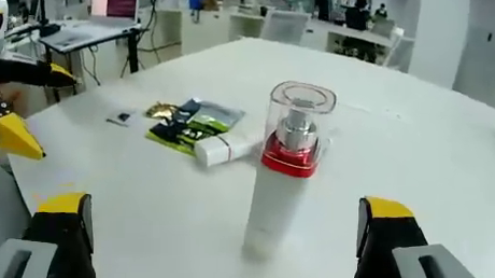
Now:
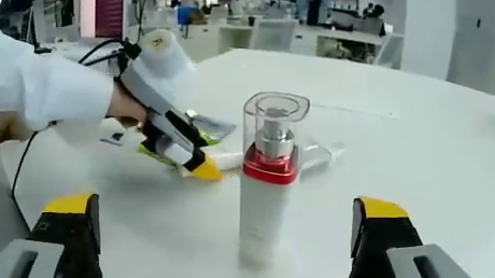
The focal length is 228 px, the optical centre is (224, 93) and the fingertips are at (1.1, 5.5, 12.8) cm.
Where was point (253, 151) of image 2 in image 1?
[273, 141]
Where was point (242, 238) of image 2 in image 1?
[248, 230]
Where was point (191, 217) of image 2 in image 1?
[196, 206]
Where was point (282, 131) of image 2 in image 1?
[306, 123]
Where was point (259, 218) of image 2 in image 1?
[273, 210]
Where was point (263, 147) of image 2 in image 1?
[284, 137]
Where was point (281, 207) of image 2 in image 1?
[296, 200]
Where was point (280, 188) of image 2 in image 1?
[297, 181]
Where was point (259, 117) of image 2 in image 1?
[285, 106]
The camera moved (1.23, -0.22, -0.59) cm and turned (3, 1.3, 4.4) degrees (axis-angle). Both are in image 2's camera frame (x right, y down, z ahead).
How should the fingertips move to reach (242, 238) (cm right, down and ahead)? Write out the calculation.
Match in image 1: (248, 230)
Lens distortion: too large to triangulate
Estimated depth ~ 17.7 cm
Right of the camera ~ 1.7 cm
Down from the camera ~ 13.2 cm
From the fingertips = (right, down, depth) - fingertips = (1.7, 13.2, 17.7) - (1.1, 5.5, 12.8) = (0.6, 7.7, 4.9) cm
Would the fingertips close on that exact spot? no
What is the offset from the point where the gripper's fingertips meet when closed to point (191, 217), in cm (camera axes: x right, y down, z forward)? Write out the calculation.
Match in image 1: (196, 206)
Lens distortion: too large to triangulate
Estimated depth ~ 24.2 cm
Right of the camera ~ -4.0 cm
Down from the camera ~ 14.8 cm
From the fingertips = (right, down, depth) - fingertips = (-4.0, 14.8, 24.2) - (1.1, 5.5, 12.8) = (-5.1, 9.3, 11.4) cm
Would the fingertips close on that exact spot? no
